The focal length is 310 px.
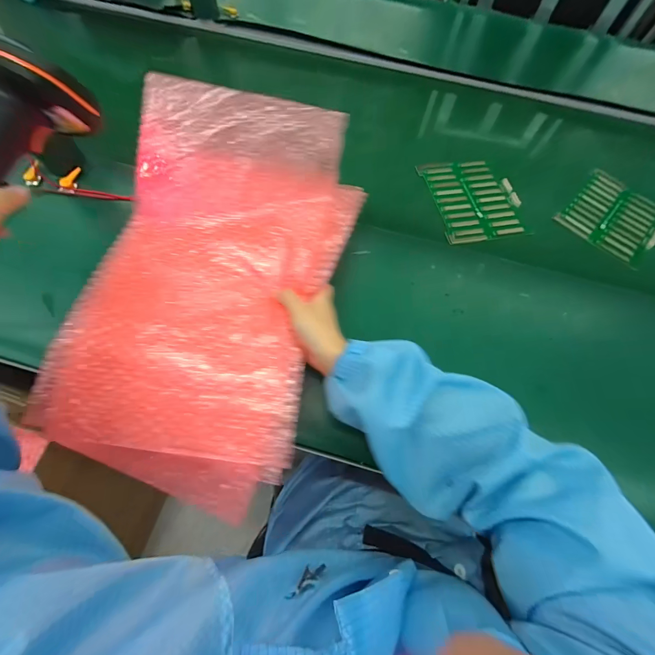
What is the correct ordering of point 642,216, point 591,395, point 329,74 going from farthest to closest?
point 329,74, point 642,216, point 591,395

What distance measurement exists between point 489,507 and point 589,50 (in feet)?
4.245

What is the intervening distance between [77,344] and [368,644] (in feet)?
1.183

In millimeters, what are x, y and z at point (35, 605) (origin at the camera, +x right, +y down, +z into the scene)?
(-169, 160, 179)

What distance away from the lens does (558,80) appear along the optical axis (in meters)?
0.952

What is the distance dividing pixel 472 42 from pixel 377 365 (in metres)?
1.127

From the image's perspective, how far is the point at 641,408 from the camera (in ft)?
1.565

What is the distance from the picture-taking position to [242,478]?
0.300m

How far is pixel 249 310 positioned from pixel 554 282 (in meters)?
0.496

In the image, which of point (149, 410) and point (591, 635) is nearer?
point (591, 635)

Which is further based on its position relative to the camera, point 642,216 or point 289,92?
point 289,92

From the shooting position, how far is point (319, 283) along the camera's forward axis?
0.384m

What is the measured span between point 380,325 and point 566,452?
0.299 metres

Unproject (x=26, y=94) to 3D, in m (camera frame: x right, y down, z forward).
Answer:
(-0.269, -0.208, 0.276)

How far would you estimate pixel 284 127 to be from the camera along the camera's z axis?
0.371 metres

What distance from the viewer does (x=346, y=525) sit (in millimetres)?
455

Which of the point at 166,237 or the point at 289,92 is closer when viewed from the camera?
the point at 166,237

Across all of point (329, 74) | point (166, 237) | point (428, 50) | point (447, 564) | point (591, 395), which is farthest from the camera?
point (428, 50)

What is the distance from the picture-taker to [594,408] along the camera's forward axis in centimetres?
51.6

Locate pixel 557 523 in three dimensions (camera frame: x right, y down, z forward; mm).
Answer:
(164, 140, 220)

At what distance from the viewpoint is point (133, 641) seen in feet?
0.599

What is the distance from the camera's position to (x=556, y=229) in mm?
574

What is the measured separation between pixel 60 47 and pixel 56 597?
1364 mm
